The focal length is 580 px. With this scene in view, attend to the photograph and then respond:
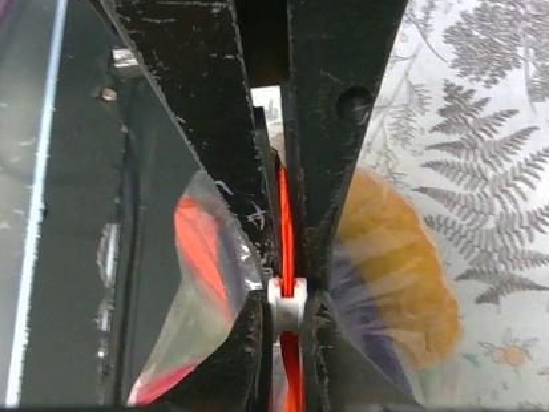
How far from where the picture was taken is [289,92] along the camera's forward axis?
0.116m

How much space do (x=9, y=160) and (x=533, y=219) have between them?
37.8 cm

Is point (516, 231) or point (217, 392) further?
point (516, 231)

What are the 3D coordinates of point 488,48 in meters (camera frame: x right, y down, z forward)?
(0.152, -0.111, 0.406)

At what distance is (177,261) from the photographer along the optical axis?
0.403 meters

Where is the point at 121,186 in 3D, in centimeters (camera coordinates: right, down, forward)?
(-11.0, -1.4, 41.9)

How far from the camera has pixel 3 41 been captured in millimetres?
459

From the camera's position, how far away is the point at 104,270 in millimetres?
408

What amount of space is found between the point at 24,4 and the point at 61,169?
14.2cm

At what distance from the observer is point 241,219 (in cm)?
13.6

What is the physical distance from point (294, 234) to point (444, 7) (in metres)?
0.336

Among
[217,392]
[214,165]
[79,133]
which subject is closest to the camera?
[217,392]

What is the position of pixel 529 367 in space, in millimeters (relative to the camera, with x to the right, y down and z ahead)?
(164, 104, 359)

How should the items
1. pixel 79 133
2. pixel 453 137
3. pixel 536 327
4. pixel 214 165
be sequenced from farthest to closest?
pixel 79 133 > pixel 453 137 > pixel 536 327 > pixel 214 165

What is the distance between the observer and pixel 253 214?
0.135m

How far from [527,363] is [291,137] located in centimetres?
30.6

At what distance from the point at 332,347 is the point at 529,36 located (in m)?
0.377

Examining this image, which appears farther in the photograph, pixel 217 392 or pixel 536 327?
pixel 536 327

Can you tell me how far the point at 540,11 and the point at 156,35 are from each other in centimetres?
38.9

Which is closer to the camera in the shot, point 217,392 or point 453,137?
point 217,392

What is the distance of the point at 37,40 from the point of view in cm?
45.5

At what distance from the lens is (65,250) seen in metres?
0.415

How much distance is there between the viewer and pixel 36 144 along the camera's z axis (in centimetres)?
43.6
